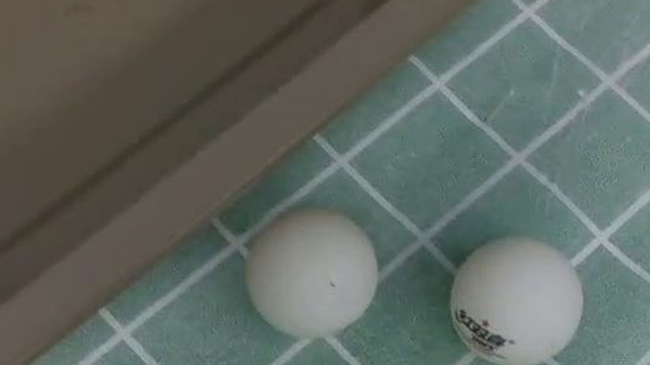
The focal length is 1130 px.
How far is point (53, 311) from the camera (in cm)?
25.5
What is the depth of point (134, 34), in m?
0.39
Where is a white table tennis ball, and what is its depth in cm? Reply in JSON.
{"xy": [309, 262], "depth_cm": 32.4}
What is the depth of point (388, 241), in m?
0.37
